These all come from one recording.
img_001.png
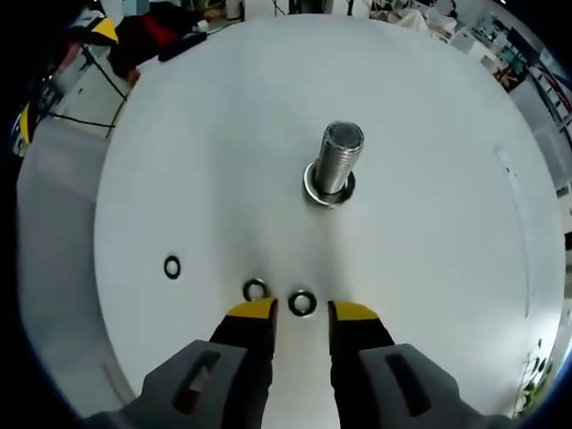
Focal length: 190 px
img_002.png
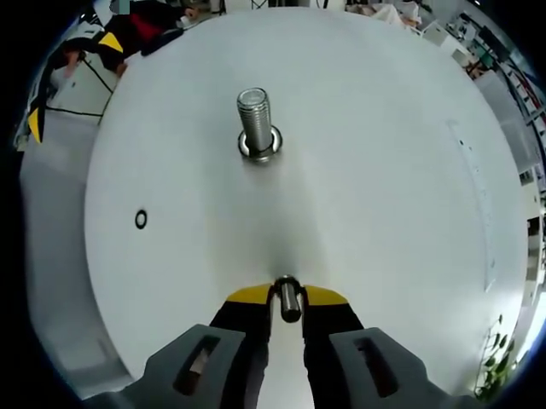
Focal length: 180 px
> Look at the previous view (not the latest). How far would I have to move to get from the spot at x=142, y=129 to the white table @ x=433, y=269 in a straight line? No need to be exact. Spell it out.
Three hundred forty-six millimetres.
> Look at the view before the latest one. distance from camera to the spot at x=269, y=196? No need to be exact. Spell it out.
One hundred forty-two millimetres.
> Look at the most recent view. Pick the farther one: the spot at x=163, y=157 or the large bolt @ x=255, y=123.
The spot at x=163, y=157.
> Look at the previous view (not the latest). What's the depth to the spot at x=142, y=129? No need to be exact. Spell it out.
One hundred seventy-nine millimetres.
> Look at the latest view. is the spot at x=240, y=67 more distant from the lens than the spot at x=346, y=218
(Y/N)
Y.
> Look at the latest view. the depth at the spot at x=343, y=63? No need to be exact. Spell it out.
One hundred eighty-one millimetres.
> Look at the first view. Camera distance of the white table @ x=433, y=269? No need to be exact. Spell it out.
One hundred nineteen millimetres.
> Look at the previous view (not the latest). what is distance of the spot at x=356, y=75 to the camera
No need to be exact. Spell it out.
One hundred seventy-nine millimetres.
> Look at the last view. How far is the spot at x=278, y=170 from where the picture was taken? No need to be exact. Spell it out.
One hundred forty-nine millimetres.
